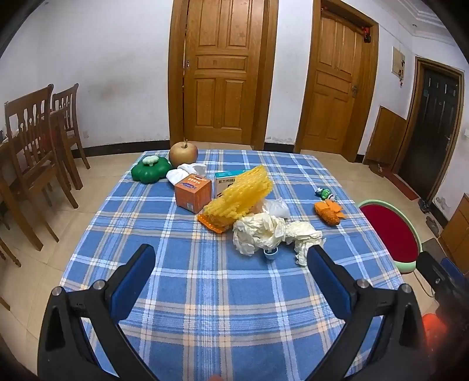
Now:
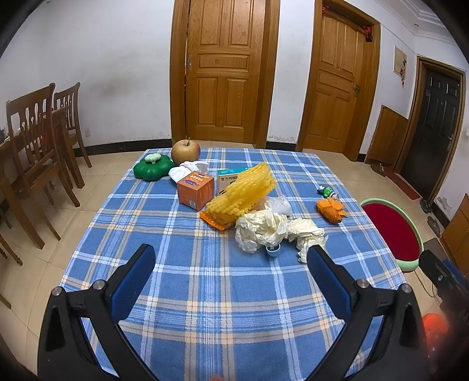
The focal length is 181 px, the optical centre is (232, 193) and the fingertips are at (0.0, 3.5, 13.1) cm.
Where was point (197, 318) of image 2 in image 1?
[195, 321]
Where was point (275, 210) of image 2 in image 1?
[272, 213]
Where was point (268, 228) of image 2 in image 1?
[265, 231]
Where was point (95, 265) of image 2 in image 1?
[93, 268]
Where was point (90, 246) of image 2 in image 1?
[88, 249]
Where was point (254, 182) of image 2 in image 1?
[251, 185]
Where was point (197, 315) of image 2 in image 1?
[195, 318]
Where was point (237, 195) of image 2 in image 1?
[234, 199]
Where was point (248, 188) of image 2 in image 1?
[245, 191]
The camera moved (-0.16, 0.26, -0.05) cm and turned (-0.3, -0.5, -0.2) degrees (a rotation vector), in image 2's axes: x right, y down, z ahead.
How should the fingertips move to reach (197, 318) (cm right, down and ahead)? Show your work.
Match in image 1: (195, 321)
Lens distortion: too large to triangulate
Depth by eye: about 15.7 cm
Right of the camera: about -3.8 cm
Down from the camera: about 13.4 cm
From the fingertips = (right, down, depth) - fingertips = (-3.8, 13.4, 15.7) - (0.0, 3.5, 13.1) = (-3.8, 9.9, 2.6) cm
If I closed now, would that point be between the fingertips? no
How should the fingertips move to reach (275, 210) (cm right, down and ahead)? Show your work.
Match in image 1: (272, 213)
Lens distortion: small
Without the rotation = (272, 213) rotated by (0.3, 0.5, 0.2) degrees = (274, 212)
Disparity in y = 212 - 210 = 2 px, too small to triangulate
Depth by eye: about 26.4 cm
Right of the camera = (x - centre x) * depth / focal length = (275 - 232) * 26.4 / 181 = 6.3 cm
Down from the camera = (y - centre y) * depth / focal length = (210 - 193) * 26.4 / 181 = 2.5 cm
From the fingertips = (right, down, depth) - fingertips = (6.3, 2.5, 26.4) - (0.0, 3.5, 13.1) = (6.3, -1.0, 13.3) cm
If I closed now, would that point be between the fingertips? no
